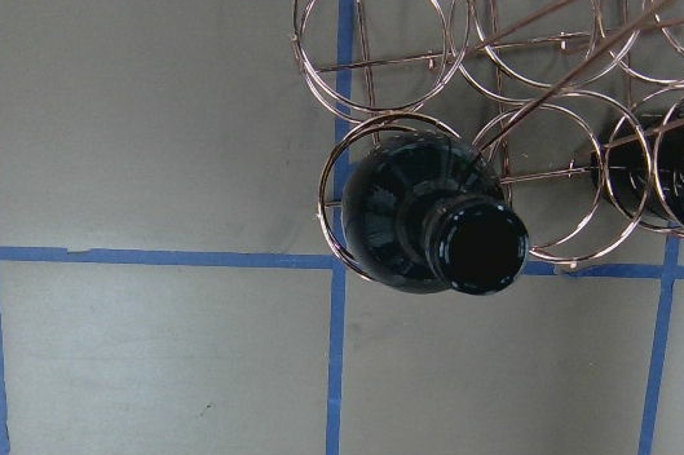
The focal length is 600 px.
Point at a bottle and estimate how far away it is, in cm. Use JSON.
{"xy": [428, 221], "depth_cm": 19.1}
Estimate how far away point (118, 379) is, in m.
0.43
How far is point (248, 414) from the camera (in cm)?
44.3
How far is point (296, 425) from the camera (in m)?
0.45
